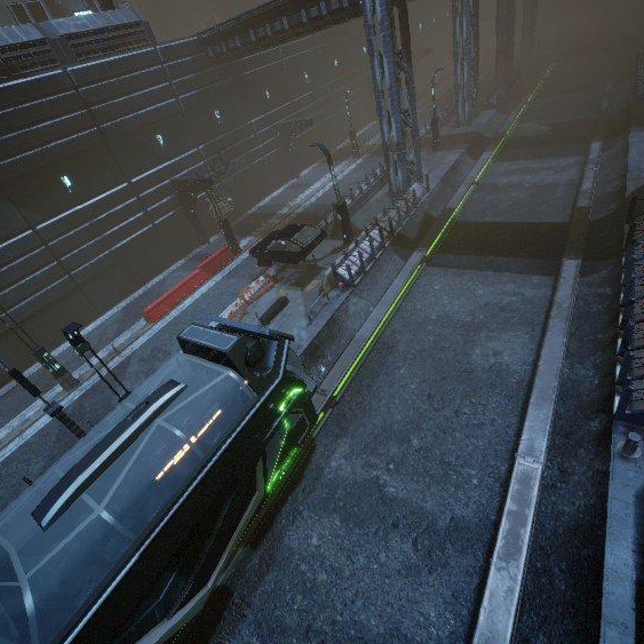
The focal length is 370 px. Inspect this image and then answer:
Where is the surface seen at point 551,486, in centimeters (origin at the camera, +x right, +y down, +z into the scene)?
(606, 433, 989)

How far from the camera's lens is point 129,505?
27.3 ft

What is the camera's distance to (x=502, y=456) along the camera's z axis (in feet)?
35.8

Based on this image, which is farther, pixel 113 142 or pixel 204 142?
pixel 204 142

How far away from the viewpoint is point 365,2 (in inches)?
714

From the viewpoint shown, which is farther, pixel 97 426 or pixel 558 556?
pixel 97 426

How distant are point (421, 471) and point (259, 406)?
18.5 ft

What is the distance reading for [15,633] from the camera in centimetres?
643

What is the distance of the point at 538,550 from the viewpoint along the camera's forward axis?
8949mm

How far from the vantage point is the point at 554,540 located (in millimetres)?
8923

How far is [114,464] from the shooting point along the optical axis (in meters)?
8.76

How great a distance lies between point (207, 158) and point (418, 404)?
76.8ft

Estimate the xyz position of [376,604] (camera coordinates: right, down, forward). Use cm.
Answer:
(131, 676, 901)

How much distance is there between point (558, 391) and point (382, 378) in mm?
5753

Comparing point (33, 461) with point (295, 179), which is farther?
point (295, 179)

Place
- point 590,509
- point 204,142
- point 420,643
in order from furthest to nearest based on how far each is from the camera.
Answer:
point 204,142 > point 590,509 > point 420,643

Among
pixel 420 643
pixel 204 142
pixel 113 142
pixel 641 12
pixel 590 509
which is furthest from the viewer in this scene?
pixel 641 12

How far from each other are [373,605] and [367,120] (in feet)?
154

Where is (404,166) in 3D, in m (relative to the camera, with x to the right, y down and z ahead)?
(5.13, -9.78, 22.72)

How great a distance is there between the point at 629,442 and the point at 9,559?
13414mm

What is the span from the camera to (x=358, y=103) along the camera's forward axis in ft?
135

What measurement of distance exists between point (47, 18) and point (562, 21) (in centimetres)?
8227

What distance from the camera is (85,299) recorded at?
70.4 feet
